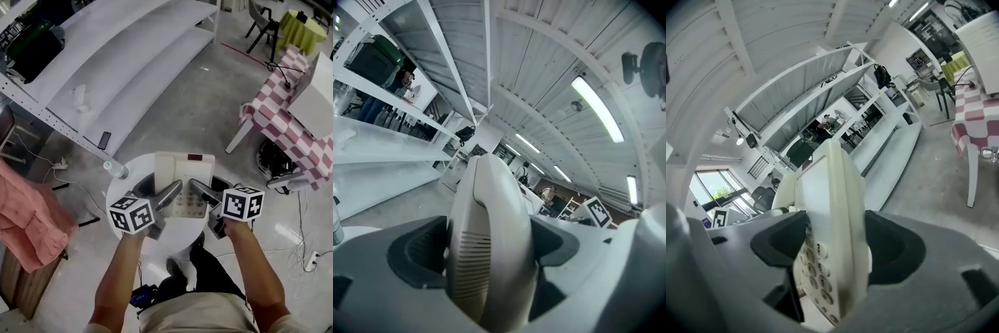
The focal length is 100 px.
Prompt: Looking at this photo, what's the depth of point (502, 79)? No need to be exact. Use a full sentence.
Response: The distance between the lens and point (502, 79) is 2.1 m.

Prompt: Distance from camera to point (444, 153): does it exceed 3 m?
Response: No.

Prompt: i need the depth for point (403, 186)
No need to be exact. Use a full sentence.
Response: The distance from the camera to point (403, 186) comes out to 0.8 m.

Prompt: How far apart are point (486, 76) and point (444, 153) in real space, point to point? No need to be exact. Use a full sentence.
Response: Measured in 3D, the distance from point (486, 76) to point (444, 153) is 1.5 m.

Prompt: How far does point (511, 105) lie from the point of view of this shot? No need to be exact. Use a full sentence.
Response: Point (511, 105) lies at roughly 3.0 m from the camera.

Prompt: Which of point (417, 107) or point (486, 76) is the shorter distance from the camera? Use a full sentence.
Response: Between point (486, 76) and point (417, 107), the nearer to the camera turns out to be point (486, 76).

